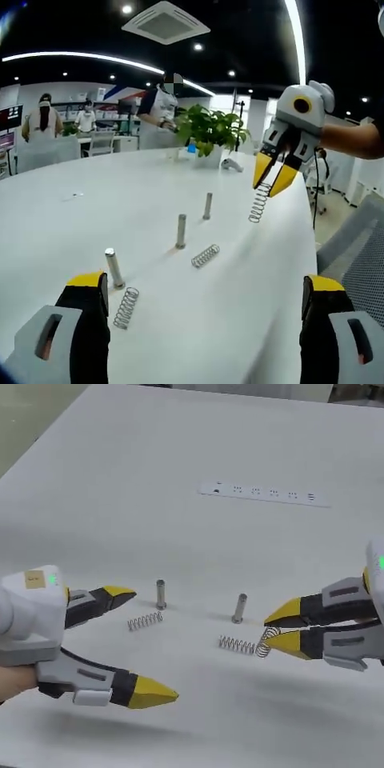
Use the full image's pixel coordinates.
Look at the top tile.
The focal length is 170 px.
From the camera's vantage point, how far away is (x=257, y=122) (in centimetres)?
452.8

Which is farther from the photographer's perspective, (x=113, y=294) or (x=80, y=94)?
(x=80, y=94)

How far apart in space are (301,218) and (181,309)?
1.307 feet

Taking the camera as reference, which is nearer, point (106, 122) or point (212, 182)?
point (212, 182)

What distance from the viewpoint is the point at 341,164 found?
338.0 centimetres

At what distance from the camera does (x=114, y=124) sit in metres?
4.325

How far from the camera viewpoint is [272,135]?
8.41 inches

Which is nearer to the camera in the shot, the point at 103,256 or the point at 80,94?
the point at 103,256

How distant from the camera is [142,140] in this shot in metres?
1.466

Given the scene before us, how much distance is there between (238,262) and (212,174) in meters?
0.533

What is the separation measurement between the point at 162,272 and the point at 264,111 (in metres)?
5.373

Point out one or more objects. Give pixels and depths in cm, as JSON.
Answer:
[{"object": "potted plant", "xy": [209, 128], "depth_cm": 78.6}]

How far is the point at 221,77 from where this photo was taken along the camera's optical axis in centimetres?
418.4

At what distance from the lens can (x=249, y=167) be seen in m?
1.026

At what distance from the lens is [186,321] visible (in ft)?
0.464

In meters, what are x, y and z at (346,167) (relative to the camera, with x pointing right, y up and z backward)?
(4.382, 0.768, -3.297)

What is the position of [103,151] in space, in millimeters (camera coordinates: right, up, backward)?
(-1521, 704, -2560)

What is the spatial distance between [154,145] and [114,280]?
4.594ft
